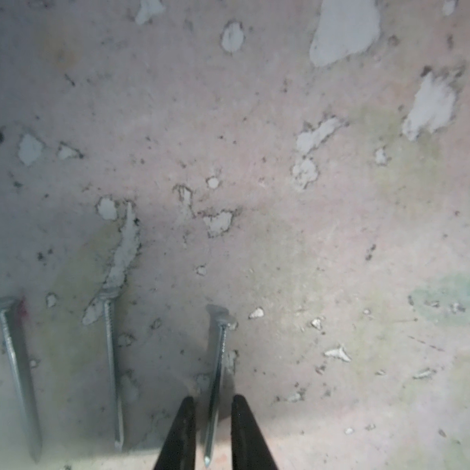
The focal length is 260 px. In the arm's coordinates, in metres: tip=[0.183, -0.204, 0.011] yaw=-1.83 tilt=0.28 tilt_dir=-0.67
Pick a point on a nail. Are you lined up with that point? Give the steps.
Nail: at (219, 349)
Where the gripper would land: (212, 399)
Gap right in the picture: about 0.002 m
Gap up in the picture: about 0.018 m
Picture right, in the arm's axes = (cos(yaw), sin(yaw)) = (cos(-1.83), sin(-1.83)) = (-0.256, -0.967)
Picture up, in the arm's axes = (-sin(yaw), cos(yaw)) = (0.967, -0.256)
Move = gap right * picture right + gap up * picture up = 0.002 * (-0.256, -0.967) + 0.018 * (0.967, -0.256) = (0.017, -0.007) m
New position = tip + move = (0.183, -0.204) + (0.017, -0.007) = (0.200, -0.211) m
Distance to move = sqrt(0.017^2 + (-0.007)^2) = 0.018 m
Lined up (within 0.02 m)? 0.018 < 0.02, so yes
